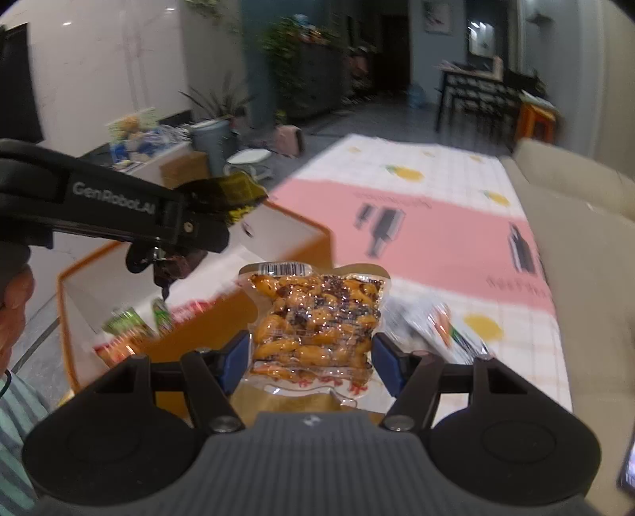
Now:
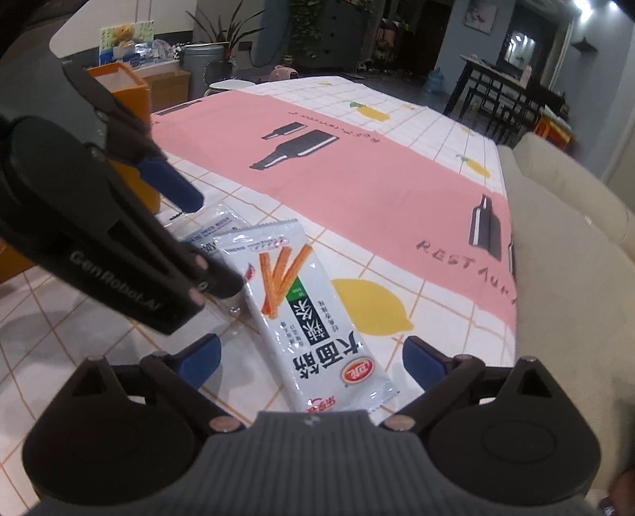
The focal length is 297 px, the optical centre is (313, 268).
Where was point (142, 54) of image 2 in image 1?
[153, 142]
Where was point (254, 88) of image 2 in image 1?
[307, 173]
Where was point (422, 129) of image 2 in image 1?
[448, 175]
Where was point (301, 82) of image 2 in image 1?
[336, 154]
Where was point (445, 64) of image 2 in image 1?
[420, 75]
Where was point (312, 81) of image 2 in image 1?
[342, 150]
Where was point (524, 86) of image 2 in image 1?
[499, 79]
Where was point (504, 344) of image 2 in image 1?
[552, 329]
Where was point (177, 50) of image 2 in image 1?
[184, 131]
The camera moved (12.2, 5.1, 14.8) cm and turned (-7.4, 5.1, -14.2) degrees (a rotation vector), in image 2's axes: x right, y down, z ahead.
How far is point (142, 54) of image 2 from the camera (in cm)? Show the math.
Same point in image 1: (153, 142)
Lens distortion: too large to triangulate
Depth by eye ≈ 112.9 cm
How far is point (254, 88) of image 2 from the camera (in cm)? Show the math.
Same point in image 1: (307, 173)
Lens distortion: too large to triangulate
Depth by eye ≈ 55.8 cm
